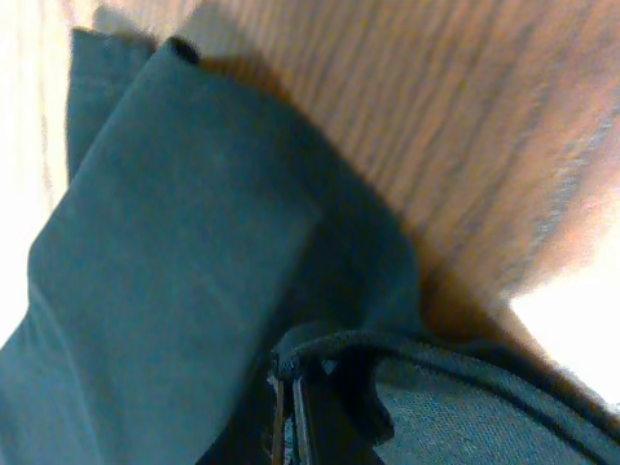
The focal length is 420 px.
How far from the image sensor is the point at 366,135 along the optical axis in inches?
4.59

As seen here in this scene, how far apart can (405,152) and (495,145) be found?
0.022 meters

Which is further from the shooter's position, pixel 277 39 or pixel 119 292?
pixel 119 292

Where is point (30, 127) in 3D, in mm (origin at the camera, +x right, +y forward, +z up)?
(-141, 202, 53)

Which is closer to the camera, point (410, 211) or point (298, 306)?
point (410, 211)

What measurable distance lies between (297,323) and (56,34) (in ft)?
0.524

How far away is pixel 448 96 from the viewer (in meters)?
0.104

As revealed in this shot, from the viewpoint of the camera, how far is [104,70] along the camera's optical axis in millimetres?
162

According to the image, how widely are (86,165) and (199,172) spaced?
0.063 metres

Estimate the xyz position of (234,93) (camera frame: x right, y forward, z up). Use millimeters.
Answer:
(-24, 131, 44)

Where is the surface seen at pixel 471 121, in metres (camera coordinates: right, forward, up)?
(0.039, 0.103, 0.027)

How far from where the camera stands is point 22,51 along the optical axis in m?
0.189

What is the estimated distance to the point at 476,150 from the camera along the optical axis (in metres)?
0.104

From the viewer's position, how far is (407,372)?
120mm

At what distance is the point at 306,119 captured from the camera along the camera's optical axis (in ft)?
0.407

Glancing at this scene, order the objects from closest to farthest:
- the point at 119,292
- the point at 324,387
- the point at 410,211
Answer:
the point at 324,387 < the point at 410,211 < the point at 119,292

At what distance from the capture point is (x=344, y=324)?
133 mm

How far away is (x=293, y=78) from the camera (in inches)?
4.84

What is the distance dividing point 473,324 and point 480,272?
0.050ft

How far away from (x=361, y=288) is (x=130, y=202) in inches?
3.94

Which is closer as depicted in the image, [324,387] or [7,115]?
[324,387]

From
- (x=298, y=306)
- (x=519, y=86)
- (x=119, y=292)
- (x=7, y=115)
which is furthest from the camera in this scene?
(x=7, y=115)

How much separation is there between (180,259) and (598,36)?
140 mm
